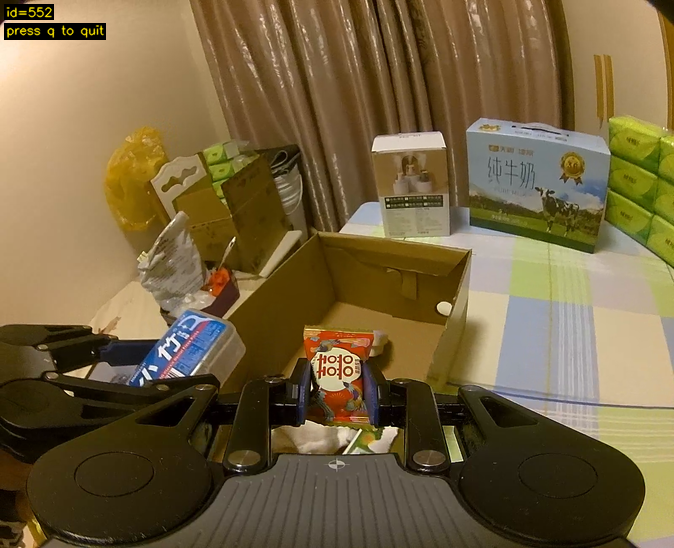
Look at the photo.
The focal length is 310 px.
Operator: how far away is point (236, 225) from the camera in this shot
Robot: 43.6 in.
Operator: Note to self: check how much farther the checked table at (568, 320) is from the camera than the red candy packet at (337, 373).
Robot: 9.2 in.
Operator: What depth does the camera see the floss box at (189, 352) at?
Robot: 7.6 in.
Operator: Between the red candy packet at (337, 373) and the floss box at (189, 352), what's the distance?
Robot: 4.5 in.
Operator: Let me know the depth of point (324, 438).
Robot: 11.4 in.
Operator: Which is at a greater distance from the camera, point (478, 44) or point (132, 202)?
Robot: Point (132, 202).
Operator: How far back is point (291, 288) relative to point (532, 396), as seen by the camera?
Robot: 4.0 in.
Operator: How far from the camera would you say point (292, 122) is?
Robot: 57.5 in.
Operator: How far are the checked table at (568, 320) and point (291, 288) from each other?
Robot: 15.9 in.
